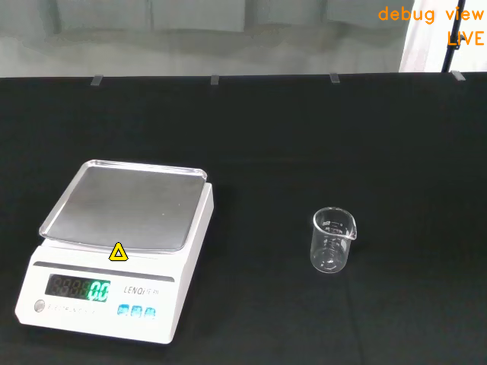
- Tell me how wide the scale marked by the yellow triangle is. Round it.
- 8 inches.
